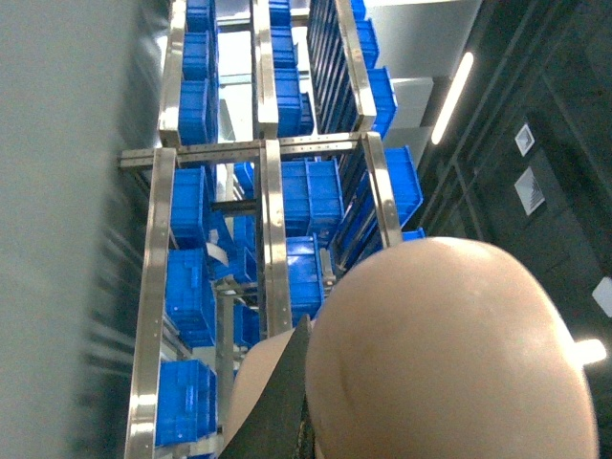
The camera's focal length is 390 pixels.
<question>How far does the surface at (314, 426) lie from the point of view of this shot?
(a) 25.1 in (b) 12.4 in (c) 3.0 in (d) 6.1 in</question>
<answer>c</answer>
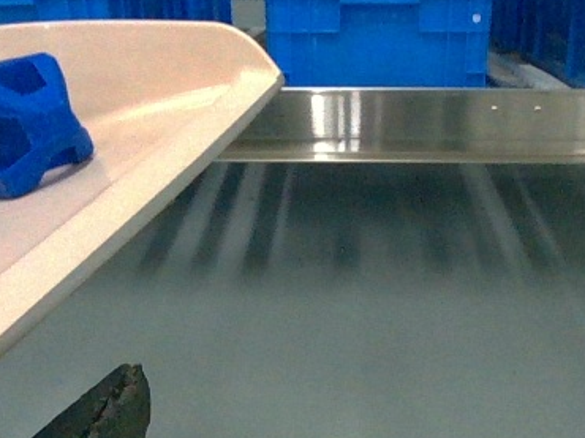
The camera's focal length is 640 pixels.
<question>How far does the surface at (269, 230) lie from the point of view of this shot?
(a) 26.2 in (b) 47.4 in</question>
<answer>b</answer>
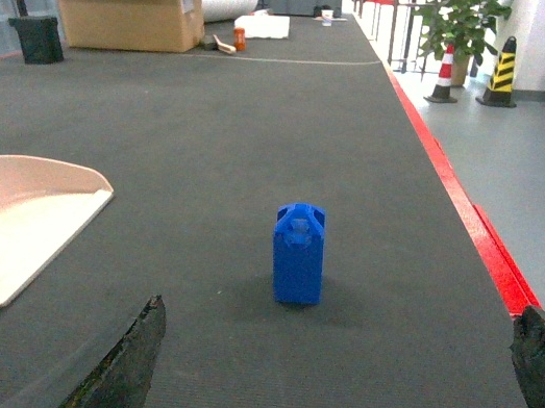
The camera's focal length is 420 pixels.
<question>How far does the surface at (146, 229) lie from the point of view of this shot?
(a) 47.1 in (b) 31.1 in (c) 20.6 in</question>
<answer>c</answer>
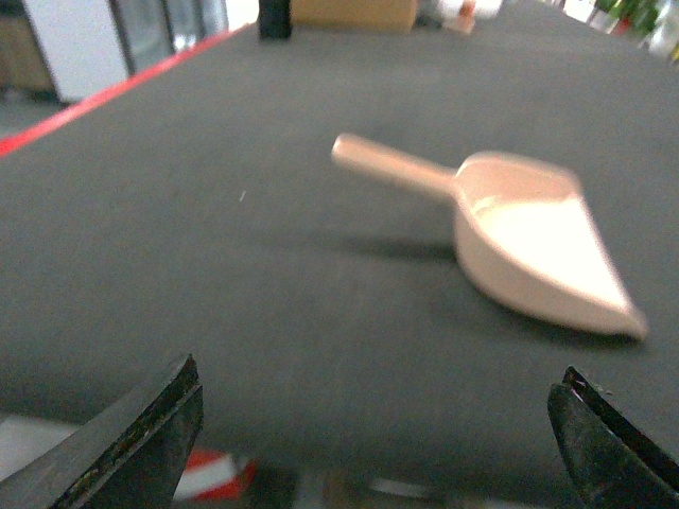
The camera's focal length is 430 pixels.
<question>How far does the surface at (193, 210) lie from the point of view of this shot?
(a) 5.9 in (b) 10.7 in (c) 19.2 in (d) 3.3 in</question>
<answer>c</answer>
